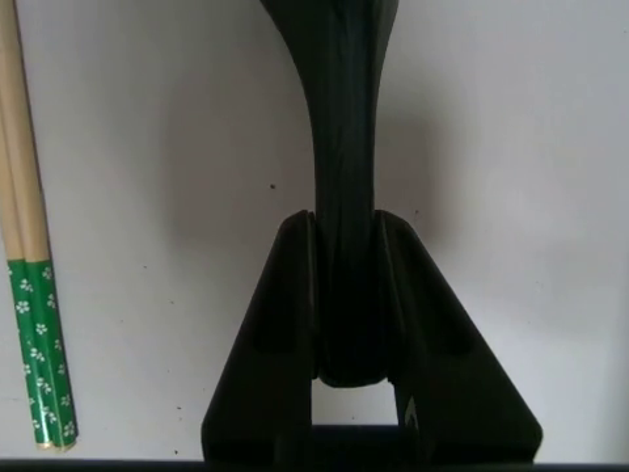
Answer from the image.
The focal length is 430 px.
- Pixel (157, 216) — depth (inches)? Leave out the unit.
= 6.7
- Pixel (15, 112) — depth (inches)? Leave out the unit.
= 6.1
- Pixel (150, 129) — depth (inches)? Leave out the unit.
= 6.5
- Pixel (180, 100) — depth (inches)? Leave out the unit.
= 6.4
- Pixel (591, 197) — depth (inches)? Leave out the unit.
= 6.4
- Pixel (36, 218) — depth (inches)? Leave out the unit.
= 6.4
